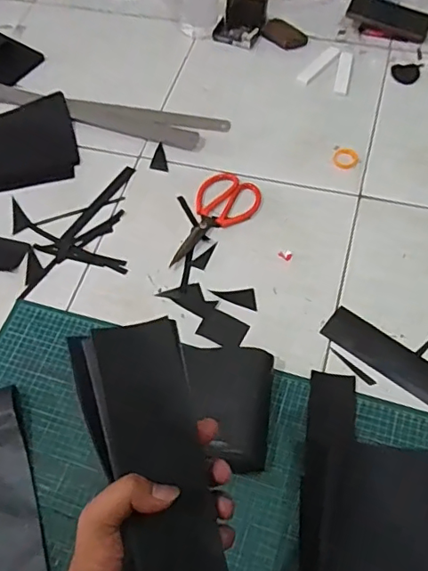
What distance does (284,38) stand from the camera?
113.6 centimetres

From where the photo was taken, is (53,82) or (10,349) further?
(53,82)

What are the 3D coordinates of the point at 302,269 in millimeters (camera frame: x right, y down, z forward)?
(139, -24, 837)

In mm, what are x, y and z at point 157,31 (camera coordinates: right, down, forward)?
(-121, -544, 1183)

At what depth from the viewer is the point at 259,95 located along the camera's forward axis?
106.4 centimetres

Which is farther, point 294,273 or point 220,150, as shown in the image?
point 220,150

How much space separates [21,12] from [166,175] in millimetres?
618

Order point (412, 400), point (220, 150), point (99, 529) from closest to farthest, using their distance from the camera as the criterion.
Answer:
1. point (99, 529)
2. point (412, 400)
3. point (220, 150)

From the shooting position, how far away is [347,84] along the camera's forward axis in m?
1.055

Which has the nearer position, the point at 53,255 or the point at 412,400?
the point at 412,400

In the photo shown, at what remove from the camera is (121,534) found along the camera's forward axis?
1.071 feet

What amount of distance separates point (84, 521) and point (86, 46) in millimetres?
1096

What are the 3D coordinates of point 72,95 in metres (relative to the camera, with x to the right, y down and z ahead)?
(-0.279, -0.372, 1.073)

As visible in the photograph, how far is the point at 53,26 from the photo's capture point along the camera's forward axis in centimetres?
121.7

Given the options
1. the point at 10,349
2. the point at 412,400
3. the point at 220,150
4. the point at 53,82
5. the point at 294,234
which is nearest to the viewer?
the point at 412,400

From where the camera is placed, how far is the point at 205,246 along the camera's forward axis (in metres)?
0.869

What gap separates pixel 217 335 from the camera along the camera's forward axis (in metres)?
0.780

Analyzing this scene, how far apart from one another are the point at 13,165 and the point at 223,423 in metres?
0.645

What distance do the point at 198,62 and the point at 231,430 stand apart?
79.4 cm

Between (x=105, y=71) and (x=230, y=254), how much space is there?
1.757 feet

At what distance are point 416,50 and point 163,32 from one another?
52.9 cm

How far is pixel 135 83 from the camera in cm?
110.8

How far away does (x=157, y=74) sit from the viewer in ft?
3.657
